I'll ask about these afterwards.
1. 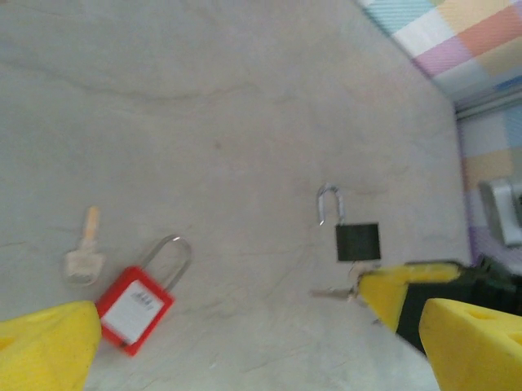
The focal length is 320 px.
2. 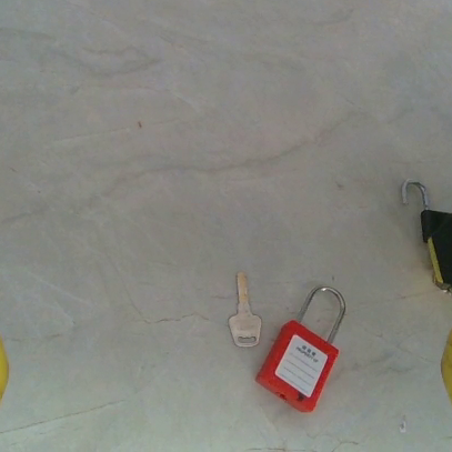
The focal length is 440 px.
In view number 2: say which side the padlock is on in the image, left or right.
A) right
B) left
A
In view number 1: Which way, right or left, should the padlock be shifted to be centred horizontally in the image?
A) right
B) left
A
